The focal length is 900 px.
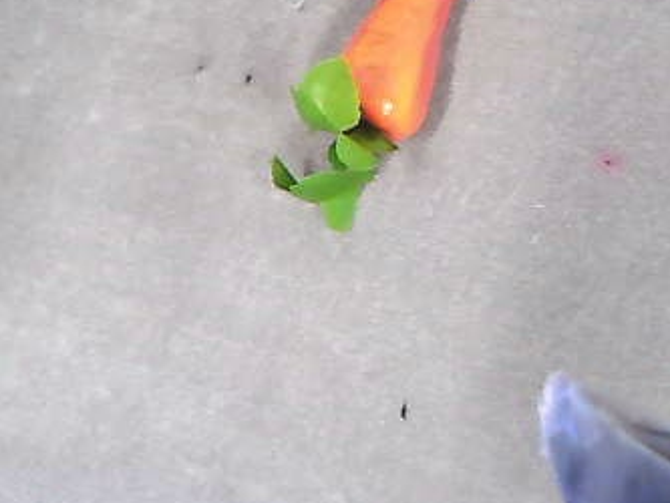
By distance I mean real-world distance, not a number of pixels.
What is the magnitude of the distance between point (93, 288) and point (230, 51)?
0.421 feet

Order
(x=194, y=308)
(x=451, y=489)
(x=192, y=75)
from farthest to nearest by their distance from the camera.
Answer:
(x=192, y=75) → (x=194, y=308) → (x=451, y=489)

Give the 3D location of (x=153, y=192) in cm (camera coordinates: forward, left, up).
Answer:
(40.2, 8.1, 2.7)

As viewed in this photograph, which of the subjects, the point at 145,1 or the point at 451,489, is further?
the point at 145,1

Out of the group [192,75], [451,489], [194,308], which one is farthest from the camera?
[192,75]

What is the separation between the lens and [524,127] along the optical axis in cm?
39.8

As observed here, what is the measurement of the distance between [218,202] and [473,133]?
115 mm

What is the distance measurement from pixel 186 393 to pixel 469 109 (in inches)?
6.81

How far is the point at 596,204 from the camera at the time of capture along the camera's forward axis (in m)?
0.385

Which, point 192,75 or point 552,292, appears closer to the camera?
point 552,292

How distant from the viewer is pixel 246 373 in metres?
0.376

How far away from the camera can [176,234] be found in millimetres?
396

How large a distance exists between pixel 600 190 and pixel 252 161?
0.147 meters

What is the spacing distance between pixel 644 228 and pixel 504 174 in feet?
0.192

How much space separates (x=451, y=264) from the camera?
383mm

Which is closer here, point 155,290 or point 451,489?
point 451,489

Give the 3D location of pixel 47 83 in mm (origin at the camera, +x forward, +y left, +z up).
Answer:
(423, 138, 81)

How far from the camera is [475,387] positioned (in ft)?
1.205

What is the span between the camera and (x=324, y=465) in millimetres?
362

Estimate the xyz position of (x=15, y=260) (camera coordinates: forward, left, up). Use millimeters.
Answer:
(396, 144, -4)

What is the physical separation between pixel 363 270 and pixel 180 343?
0.274ft

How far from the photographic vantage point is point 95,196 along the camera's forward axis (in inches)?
15.89

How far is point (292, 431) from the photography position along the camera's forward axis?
36.7cm
